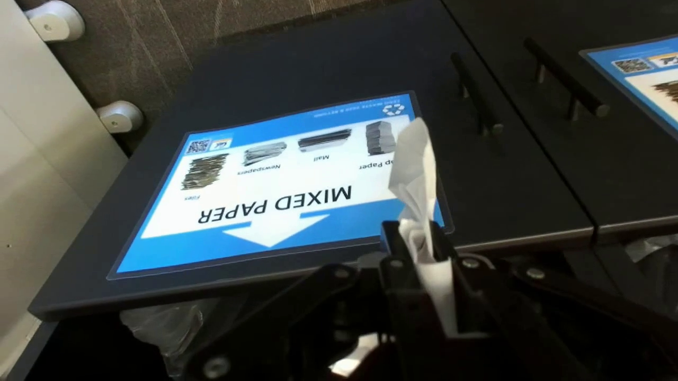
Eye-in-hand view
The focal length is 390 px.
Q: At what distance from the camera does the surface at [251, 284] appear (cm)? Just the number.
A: 30.0
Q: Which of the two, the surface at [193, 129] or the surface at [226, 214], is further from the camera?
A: surface at [193, 129]
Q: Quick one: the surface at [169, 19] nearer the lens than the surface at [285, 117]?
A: nope
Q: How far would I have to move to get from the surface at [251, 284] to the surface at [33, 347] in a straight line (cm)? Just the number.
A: 20.1
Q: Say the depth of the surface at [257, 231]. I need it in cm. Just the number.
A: 33.2
